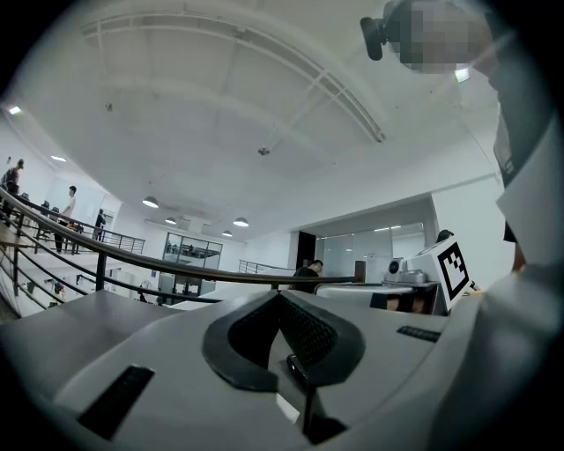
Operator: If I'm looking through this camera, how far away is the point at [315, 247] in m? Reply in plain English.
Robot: Its depth is about 5.04 meters.
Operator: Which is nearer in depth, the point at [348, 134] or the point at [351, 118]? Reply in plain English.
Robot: the point at [351, 118]
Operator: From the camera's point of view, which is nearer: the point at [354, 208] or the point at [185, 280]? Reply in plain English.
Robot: The point at [354, 208] is nearer the lens.
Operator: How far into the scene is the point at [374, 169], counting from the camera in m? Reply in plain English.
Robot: Roughly 2.05 meters.
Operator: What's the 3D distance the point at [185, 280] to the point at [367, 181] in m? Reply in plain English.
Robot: They're about 9.16 meters apart.
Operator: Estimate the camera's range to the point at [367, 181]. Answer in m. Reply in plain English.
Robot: 2.18 meters, roughly.
